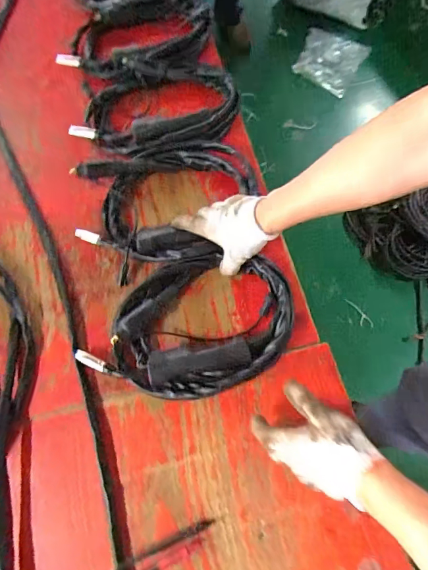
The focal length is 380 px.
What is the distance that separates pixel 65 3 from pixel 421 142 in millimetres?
950

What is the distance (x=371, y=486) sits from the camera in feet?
1.231

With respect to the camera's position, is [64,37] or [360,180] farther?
[64,37]

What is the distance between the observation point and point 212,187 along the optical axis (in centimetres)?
70.5

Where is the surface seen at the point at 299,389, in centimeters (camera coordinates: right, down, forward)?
(10.9, 13.3, 48.2)

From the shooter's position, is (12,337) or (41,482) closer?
(41,482)

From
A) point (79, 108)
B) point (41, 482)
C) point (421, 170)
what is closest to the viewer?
point (421, 170)

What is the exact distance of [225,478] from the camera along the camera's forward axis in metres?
0.544

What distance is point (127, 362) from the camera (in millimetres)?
580

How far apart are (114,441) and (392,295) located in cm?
114.1

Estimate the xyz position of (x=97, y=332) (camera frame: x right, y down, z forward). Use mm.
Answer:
(-194, 79, 632)

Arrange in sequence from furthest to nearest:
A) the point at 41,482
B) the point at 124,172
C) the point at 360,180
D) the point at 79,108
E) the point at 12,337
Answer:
the point at 79,108
the point at 124,172
the point at 12,337
the point at 41,482
the point at 360,180

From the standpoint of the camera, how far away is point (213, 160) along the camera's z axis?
27.22 inches

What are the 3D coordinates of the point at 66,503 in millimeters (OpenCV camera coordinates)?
(-215, 319, 550)

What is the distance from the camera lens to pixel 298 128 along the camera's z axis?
5.627 feet

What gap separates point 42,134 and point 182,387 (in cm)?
55.5

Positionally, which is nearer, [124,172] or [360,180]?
[360,180]

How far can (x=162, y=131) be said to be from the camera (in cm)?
70.6

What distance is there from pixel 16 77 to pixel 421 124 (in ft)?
2.475

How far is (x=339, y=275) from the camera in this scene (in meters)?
1.384

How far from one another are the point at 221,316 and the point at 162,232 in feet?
0.570

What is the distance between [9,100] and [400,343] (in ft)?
4.371

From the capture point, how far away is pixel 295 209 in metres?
0.507
